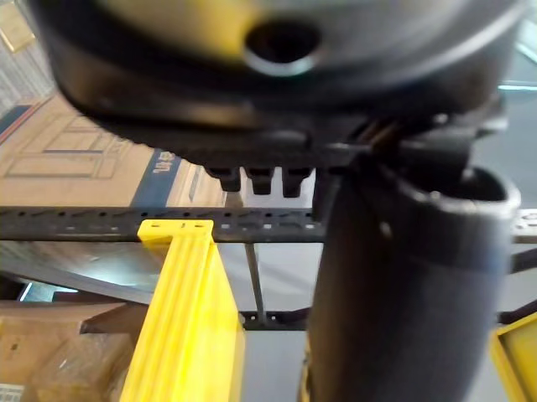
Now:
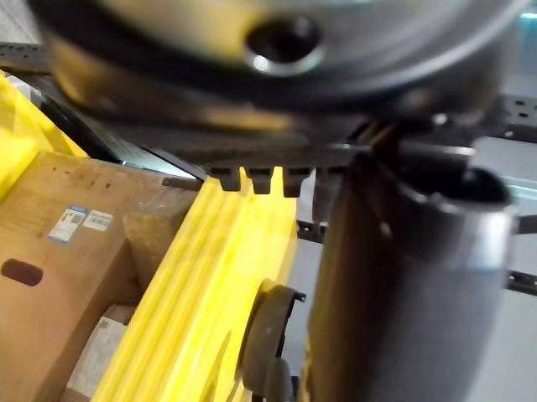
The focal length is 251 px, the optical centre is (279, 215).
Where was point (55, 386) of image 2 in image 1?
out of view
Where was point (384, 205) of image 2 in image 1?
on the gripper
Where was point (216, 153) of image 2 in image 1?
on the gripper
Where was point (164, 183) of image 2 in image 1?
[82, 330]
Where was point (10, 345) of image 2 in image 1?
out of view
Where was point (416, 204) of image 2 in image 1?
on the gripper
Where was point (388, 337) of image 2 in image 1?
on the gripper
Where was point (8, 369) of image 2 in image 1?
out of view
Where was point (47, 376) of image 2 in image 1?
out of view
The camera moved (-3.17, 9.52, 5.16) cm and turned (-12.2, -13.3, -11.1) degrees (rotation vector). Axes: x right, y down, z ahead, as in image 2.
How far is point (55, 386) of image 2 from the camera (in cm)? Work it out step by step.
In image 1: out of view, so can't triangulate
Depth by eye ≈ 32.2 cm
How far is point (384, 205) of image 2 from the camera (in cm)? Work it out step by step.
In image 1: it moves with the camera, so can't triangulate
Depth by eye ≈ 4.7 cm
